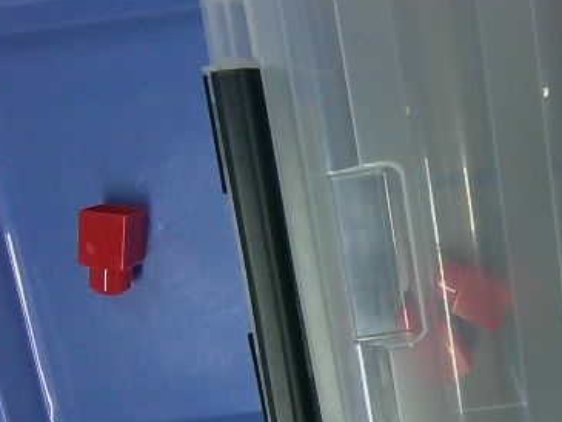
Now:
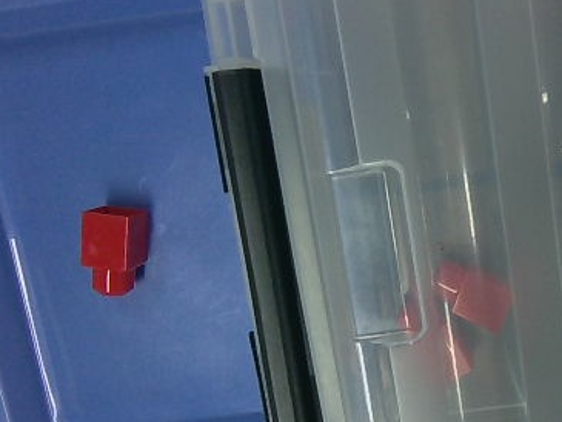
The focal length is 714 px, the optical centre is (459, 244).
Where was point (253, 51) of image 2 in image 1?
[252, 51]
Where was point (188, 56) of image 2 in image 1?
[186, 53]
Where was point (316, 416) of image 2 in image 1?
[315, 418]
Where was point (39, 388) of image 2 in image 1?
[36, 388]
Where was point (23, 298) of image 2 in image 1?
[20, 297]
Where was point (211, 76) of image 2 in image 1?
[210, 76]
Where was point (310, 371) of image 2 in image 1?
[310, 373]
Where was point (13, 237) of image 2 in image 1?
[9, 237]
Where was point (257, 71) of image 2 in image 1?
[256, 71]
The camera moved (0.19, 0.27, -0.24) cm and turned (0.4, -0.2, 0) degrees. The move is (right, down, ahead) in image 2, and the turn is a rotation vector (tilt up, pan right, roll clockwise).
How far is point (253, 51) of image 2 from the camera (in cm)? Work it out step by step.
Same point in image 1: (252, 51)
Lens distortion: small
With the camera's turn undone = (252, 51) rotated by (-0.4, 0.2, 0) degrees = (255, 57)
Shift in y = 57 - 51 = 6 px, too small to triangulate
Estimated depth ≈ 32.0 cm
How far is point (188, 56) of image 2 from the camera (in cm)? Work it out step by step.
Same point in image 1: (186, 53)
Lens distortion: small
With the camera's turn undone = (186, 53) rotated by (-0.4, 0.2, 0) degrees = (189, 59)
Shift in y = 59 - 56 = 3 px, too small to triangulate
Estimated depth ≈ 47.6 cm
